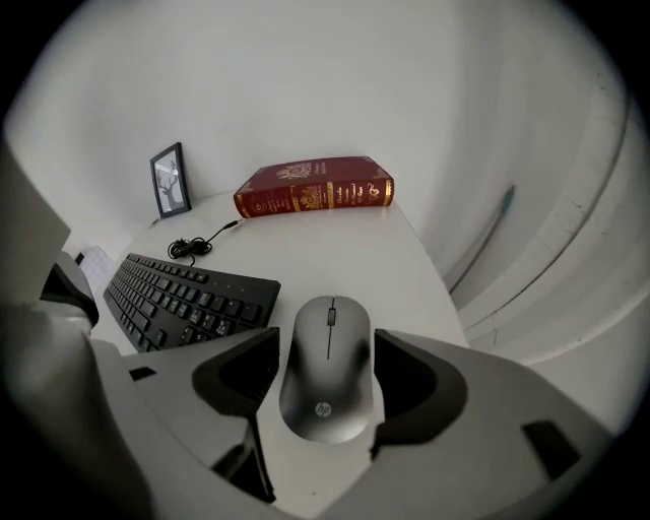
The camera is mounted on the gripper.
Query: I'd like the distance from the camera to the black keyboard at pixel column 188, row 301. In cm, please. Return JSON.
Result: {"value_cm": 12.4}
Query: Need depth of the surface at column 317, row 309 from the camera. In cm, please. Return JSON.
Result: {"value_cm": 10.6}
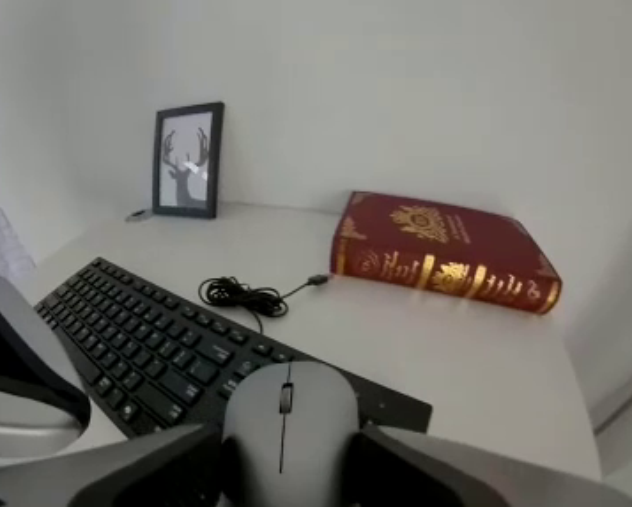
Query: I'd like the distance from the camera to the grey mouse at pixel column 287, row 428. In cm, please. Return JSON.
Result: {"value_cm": 8.7}
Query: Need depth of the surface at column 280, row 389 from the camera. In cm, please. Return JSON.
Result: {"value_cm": 9.9}
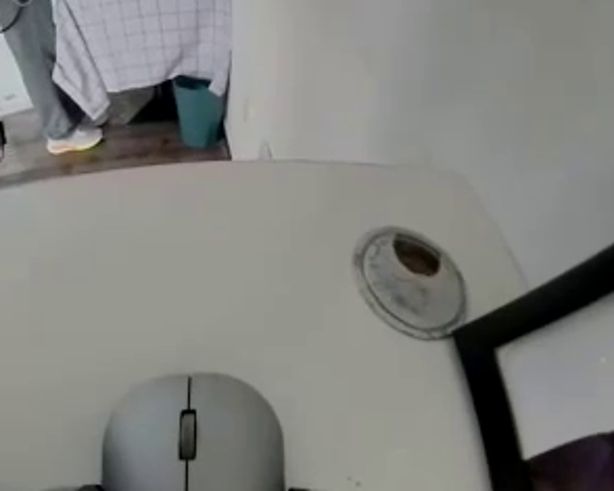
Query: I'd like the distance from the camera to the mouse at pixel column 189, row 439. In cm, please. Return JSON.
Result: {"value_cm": 7.4}
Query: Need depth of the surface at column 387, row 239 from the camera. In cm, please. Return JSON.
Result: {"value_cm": 18.0}
